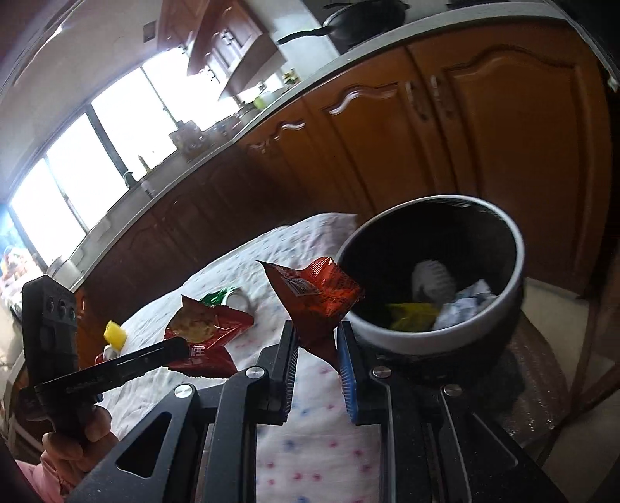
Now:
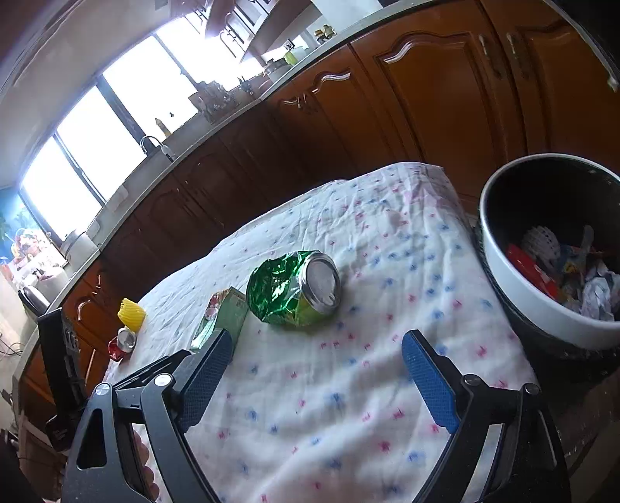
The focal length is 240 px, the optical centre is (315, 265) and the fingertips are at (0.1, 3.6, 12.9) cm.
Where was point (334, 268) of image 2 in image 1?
[249, 299]
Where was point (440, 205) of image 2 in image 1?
[328, 251]
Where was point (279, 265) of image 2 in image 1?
[216, 297]
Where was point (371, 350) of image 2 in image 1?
[259, 349]
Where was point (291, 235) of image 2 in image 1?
[233, 274]
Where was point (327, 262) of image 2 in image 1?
[242, 295]
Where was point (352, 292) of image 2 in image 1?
[257, 315]
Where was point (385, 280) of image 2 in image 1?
[276, 306]
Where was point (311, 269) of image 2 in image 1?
[230, 299]
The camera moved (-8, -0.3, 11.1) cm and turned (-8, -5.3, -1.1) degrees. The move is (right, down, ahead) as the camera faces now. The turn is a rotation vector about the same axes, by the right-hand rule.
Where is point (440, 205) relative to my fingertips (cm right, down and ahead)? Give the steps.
Same point in image 1: (328, 251)
Lens distortion: too large to triangulate
Depth: about 21.6 cm
Right of the camera: about 12.9 cm
Down from the camera: about -6.2 cm
From the fingertips = (right, down, depth) - fingertips = (12.9, -6.2, 21.6) - (0.1, 3.6, 12.9) = (12.8, -9.8, 8.7) cm
Between the fingers? no
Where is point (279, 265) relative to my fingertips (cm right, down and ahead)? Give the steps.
Same point in image 1: (216, 297)
Lens distortion: too large to triangulate
Depth: about 22.3 cm
Right of the camera = (x - centre x) * depth / focal length = (279 - 315) * 22.3 / 240 = -3.3 cm
Down from the camera = (y - centre y) * depth / focal length = (265 - 265) * 22.3 / 240 = 0.0 cm
From the fingertips = (right, down, depth) - fingertips = (-3.3, 0.0, 22.3) - (0.1, 3.6, 12.9) = (-3.4, -3.6, 9.4) cm
Between the fingers? no
